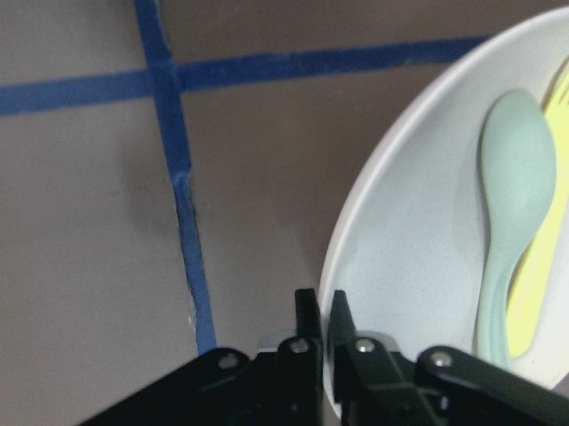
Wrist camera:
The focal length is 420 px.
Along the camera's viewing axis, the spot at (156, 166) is 16.9 cm out.
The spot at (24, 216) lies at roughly 16.4 cm from the camera.
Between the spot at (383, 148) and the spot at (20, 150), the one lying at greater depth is the spot at (20, 150).
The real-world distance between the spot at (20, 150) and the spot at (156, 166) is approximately 4.9 cm.
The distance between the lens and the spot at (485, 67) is 14.6 cm.
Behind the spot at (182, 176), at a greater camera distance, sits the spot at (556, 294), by 4.9 cm.
